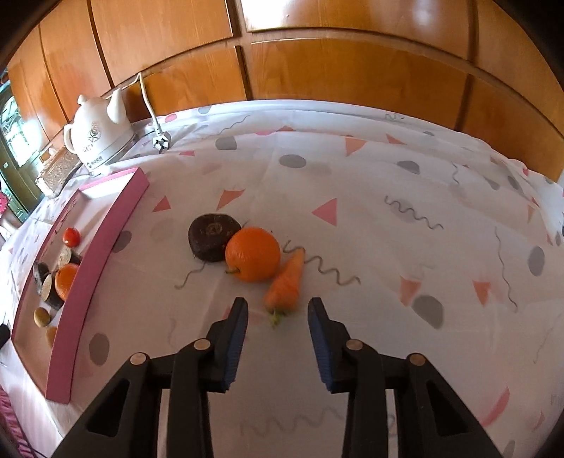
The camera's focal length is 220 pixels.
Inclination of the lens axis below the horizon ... 51 degrees
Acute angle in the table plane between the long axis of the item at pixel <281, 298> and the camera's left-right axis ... 68 degrees
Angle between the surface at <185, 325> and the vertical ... 90 degrees
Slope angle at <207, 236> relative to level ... 13 degrees
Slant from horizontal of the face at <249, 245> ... 18 degrees
